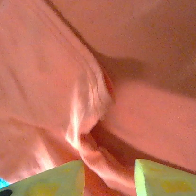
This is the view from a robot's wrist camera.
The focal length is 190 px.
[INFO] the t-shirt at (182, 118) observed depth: 5.3 inches.
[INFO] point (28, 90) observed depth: 7.6 inches.
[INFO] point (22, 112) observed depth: 7.9 inches.
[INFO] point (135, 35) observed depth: 5.5 inches.
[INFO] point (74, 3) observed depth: 6.1 inches.
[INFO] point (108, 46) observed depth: 5.9 inches.
